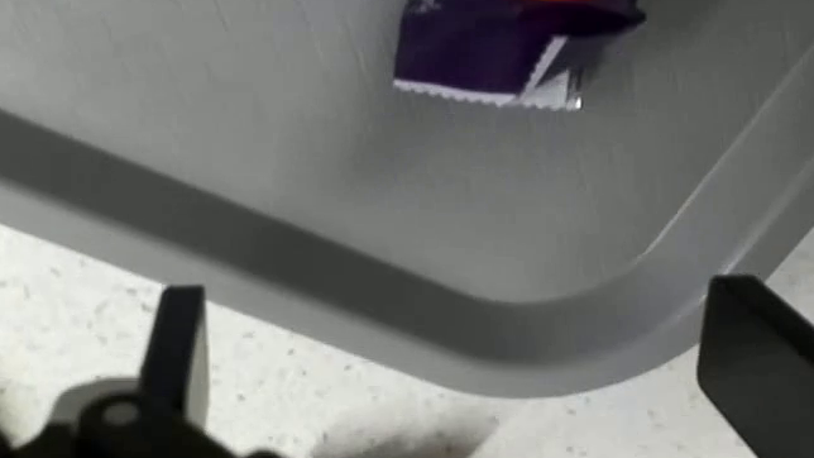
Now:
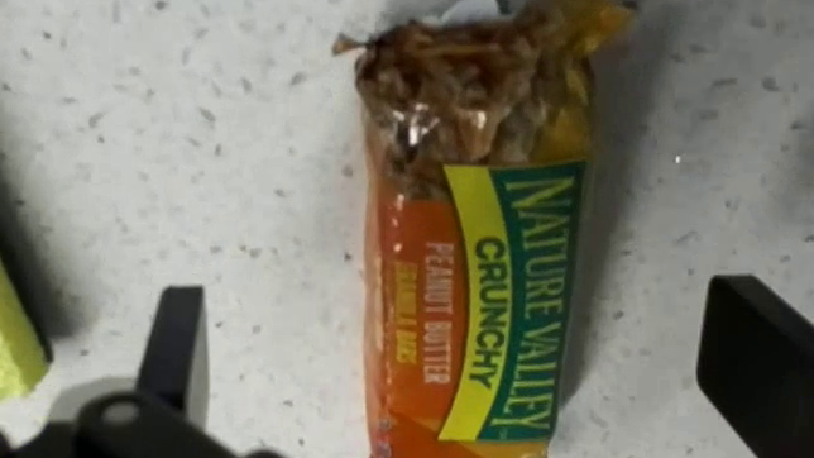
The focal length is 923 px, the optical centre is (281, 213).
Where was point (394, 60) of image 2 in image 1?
out of view
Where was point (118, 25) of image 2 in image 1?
hidden
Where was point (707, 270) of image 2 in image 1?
out of view
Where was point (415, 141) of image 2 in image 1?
out of view
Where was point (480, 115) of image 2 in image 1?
out of view
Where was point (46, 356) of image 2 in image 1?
out of view
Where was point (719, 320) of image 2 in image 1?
on the gripper
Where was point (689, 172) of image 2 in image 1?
out of view
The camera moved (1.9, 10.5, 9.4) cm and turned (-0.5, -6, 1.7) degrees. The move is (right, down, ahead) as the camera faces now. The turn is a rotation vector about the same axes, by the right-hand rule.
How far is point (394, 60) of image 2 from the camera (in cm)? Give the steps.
Match in image 1: out of view, so can't triangulate
Depth by eye ≈ 16.3 cm
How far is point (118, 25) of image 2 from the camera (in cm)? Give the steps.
Match in image 1: hidden, so can't triangulate
Depth by eye ≈ 18.2 cm
